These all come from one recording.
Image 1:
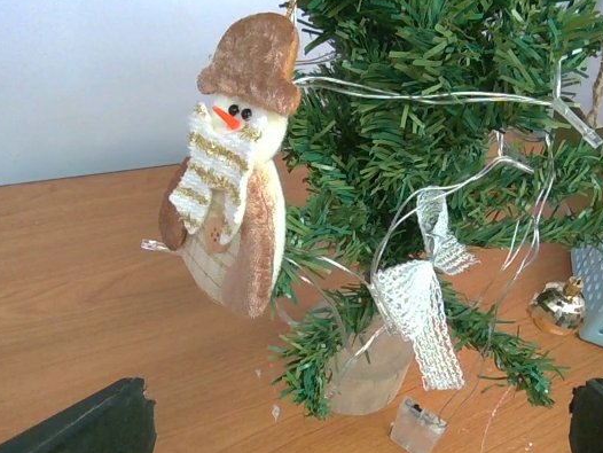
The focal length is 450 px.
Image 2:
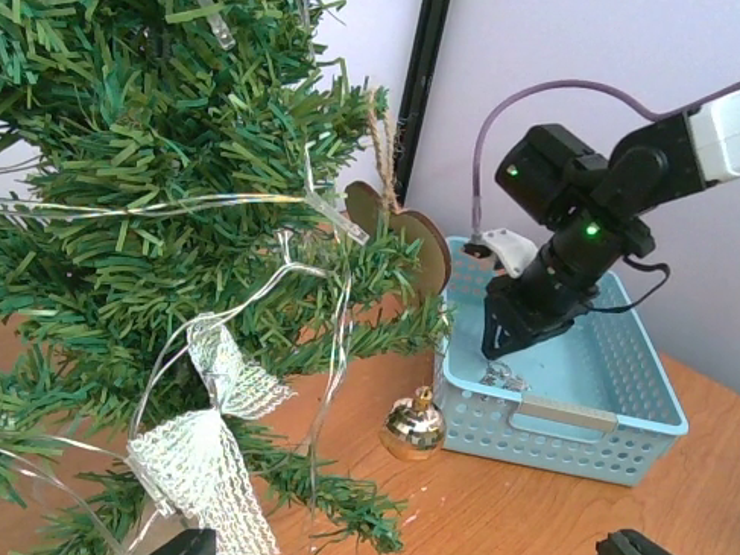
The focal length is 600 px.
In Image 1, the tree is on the right.
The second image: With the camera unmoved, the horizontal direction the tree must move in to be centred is right.
